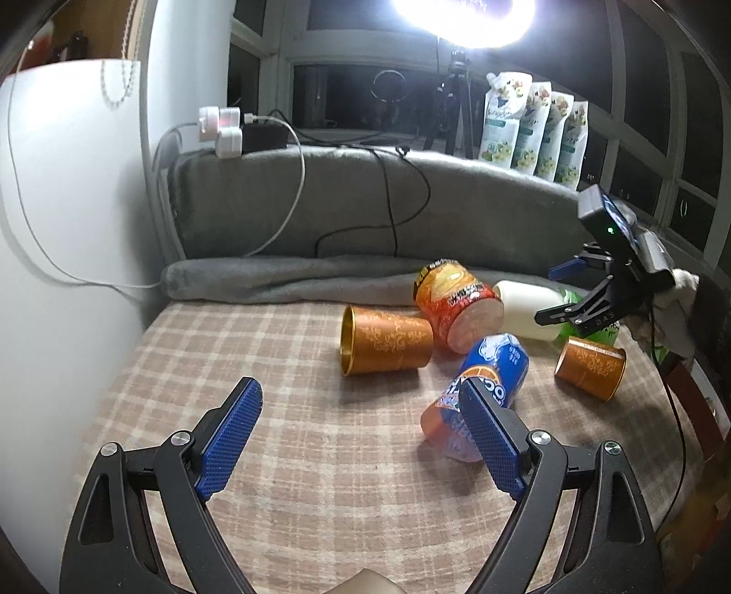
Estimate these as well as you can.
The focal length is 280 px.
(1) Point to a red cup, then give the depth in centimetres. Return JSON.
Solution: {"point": [457, 304], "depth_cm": 28.0}
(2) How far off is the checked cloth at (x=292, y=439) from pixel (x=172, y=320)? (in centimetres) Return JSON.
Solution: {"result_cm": 24.9}
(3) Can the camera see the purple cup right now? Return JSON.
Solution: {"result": false}
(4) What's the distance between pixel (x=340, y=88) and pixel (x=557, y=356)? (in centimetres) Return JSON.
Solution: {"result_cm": 107.9}
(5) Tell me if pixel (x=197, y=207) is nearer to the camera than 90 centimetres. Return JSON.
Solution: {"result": true}
